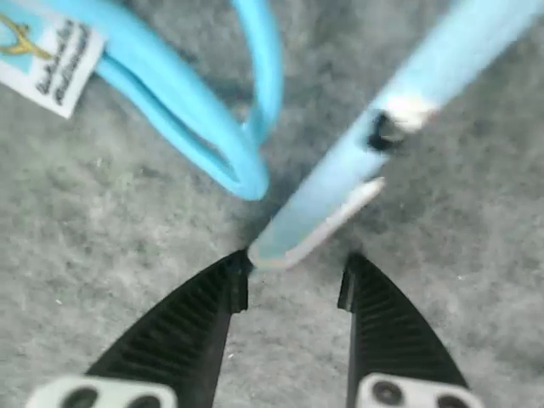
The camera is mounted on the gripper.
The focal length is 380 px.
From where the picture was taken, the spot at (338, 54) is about 0.093 metres away.
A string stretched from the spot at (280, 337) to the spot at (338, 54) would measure 0.096 metres.
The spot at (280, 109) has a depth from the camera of 0.099 metres.
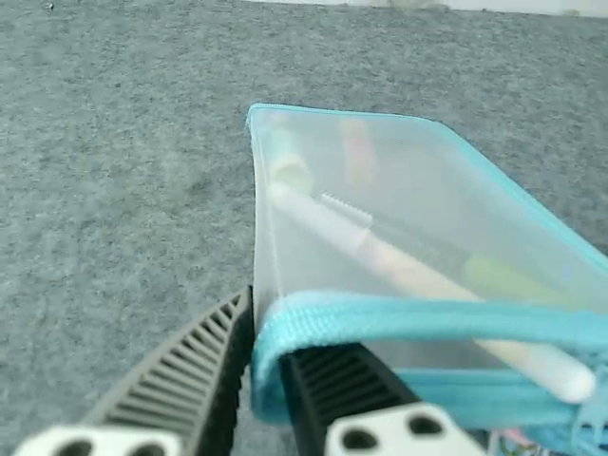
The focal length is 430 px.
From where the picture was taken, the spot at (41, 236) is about 0.236 metres away.
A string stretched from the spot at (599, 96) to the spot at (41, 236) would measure 0.386 metres.
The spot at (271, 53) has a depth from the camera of 0.339 metres.
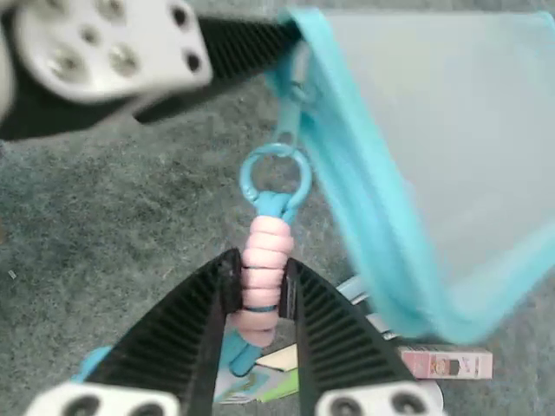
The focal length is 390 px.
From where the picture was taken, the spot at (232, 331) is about 0.127 metres away.
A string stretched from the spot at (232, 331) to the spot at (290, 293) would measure 0.025 metres.
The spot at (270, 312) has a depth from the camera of 0.123 metres.
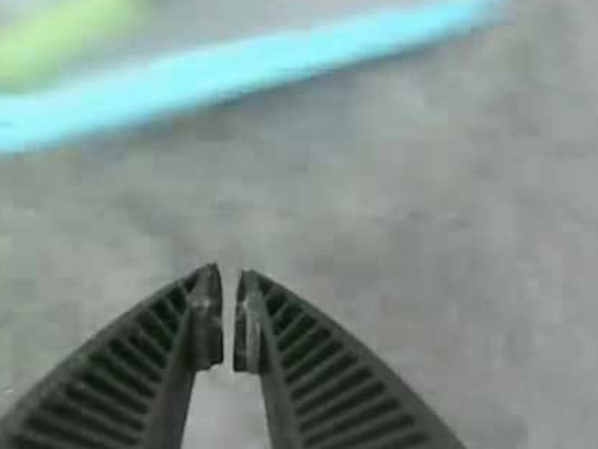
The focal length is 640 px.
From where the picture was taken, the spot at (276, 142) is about 0.229 metres away.
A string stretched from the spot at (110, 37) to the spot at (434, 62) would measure 0.121 metres.
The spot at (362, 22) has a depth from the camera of 0.237 metres.
